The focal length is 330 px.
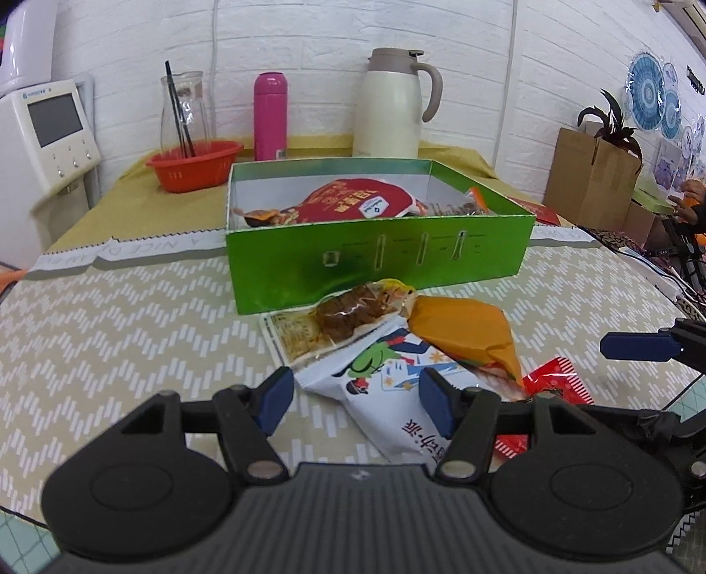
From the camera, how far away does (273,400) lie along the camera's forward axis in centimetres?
11.3

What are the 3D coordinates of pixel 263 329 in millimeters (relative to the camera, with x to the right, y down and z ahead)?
(-70, 25, 222)

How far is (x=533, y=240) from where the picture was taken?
40.6 cm

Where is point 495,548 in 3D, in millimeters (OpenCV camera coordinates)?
(20, 39, 36)

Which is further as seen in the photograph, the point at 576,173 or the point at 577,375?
the point at 576,173

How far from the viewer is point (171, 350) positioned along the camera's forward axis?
0.656 ft

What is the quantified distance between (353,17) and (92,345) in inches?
27.66

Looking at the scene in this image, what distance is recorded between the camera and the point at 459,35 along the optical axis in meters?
0.55

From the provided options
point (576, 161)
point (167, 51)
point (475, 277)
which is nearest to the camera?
point (475, 277)

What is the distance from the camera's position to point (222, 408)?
8.4 cm

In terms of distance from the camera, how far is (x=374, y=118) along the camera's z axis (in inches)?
21.49

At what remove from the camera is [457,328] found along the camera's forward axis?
0.695 ft

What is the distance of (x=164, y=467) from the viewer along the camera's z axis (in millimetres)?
51

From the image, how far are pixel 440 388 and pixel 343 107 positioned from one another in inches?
25.75

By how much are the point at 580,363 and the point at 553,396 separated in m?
0.17

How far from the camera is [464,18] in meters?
0.52

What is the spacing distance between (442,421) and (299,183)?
35.7 cm

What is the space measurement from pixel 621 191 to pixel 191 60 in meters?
1.14

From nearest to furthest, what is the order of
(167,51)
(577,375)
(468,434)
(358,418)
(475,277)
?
(468,434), (358,418), (577,375), (475,277), (167,51)

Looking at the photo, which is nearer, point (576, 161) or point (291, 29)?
point (291, 29)

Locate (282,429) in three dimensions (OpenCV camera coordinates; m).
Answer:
(-0.044, 0.074, 0.165)

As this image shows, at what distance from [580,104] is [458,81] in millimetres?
422

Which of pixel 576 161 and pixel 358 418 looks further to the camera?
pixel 576 161
